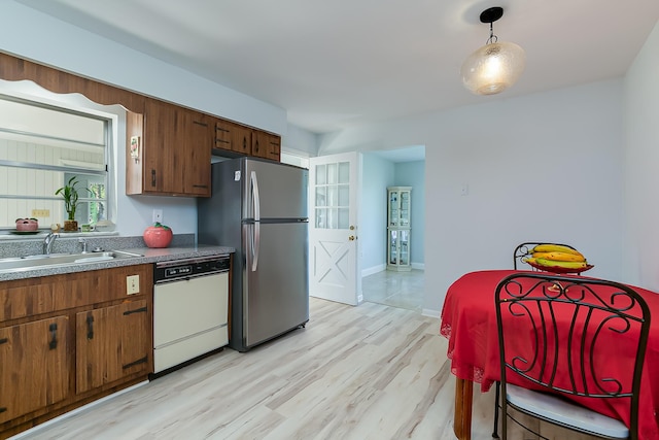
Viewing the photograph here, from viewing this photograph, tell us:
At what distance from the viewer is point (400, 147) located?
3.89 meters

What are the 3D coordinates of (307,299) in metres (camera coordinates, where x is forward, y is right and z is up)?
(3.22, -0.23, -0.83)

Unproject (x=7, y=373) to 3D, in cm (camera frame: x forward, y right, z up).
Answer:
(153, -161, -77)

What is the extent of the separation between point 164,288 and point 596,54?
360 centimetres

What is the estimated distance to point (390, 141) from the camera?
3.90 metres

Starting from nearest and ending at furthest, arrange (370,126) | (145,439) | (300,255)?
(145,439)
(300,255)
(370,126)

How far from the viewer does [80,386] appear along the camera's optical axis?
5.85ft

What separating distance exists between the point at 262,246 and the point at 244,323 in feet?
2.14

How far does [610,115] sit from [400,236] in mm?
4098

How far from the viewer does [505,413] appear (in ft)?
4.03

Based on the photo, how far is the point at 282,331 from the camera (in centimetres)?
289

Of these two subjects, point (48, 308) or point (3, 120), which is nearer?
point (48, 308)

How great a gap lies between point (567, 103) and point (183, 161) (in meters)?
3.53

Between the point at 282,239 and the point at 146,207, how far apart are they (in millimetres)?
1210

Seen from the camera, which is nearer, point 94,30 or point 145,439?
point 145,439

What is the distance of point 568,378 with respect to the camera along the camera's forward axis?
1161mm

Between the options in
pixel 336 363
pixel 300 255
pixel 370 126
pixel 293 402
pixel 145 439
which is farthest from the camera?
pixel 370 126

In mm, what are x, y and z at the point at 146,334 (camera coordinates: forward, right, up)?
(2084, -1241, -776)

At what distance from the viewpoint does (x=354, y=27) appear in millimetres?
1968

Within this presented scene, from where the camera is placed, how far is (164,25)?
1.98 m

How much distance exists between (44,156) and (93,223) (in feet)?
1.84

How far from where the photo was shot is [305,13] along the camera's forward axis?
6.06ft

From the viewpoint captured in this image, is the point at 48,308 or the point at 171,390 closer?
the point at 48,308
